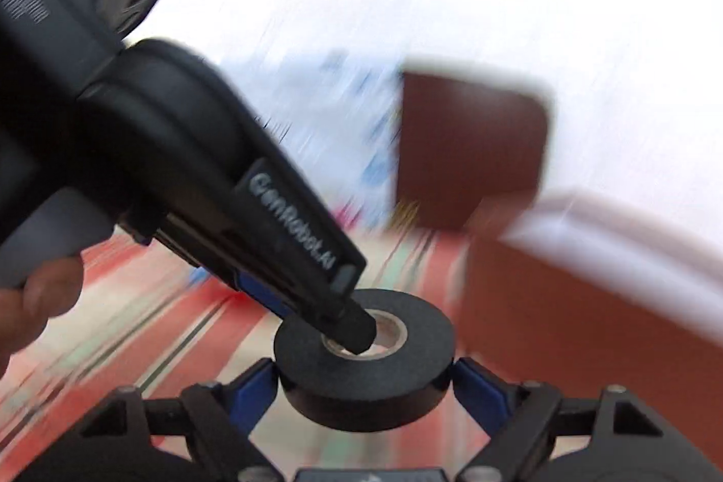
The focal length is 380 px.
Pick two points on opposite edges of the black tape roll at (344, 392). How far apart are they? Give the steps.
Actual size ~ 6.1 cm
Edges: (286, 393), (453, 329)
Size in pixels = sqrt((453 - 286)**2 + (393 - 329)**2) = 179 px
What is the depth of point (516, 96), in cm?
42.8
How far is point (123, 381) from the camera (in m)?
0.203
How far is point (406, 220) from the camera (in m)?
0.506
